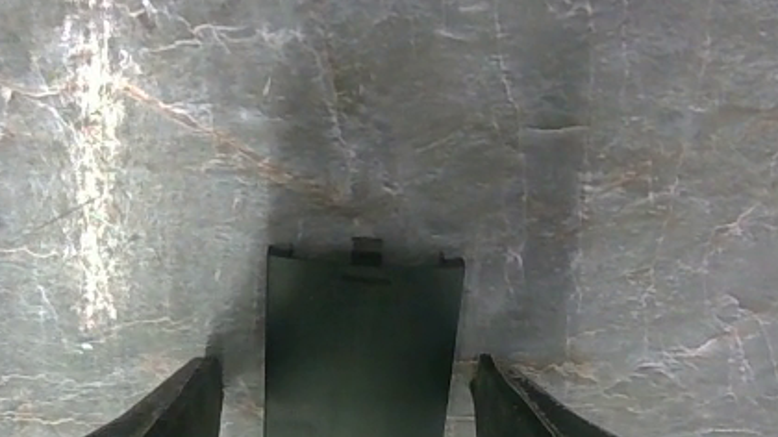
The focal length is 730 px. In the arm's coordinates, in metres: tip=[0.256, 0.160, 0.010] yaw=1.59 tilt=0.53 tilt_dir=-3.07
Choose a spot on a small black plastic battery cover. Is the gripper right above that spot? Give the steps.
Small black plastic battery cover: pixel (356, 378)
Spot straight below the gripper: (345, 374)
Offset right in the image ≈ 0.003 m
Offset up in the image ≈ 0.001 m
Image right, in the arm's axes = (cos(yaw), sin(yaw)) = (cos(1.59), sin(1.59)) = (-0.019, 1.000)
Image up, in the arm's axes = (-sin(yaw), cos(yaw)) = (-1.000, -0.019)
Move = offset right × image right + offset up × image up = 0.003 × (-0.019, 1.000) + 0.001 × (-1.000, -0.019) = (-0.001, 0.003) m
Target = tip + move = (0.256, 0.160) + (-0.001, 0.003) = (0.255, 0.163) m
Length of the move = √((-0.001)² + 0.003²) = 0.003 m
Lined up (within 0.02 m)? 0.003 < 0.02, so yes
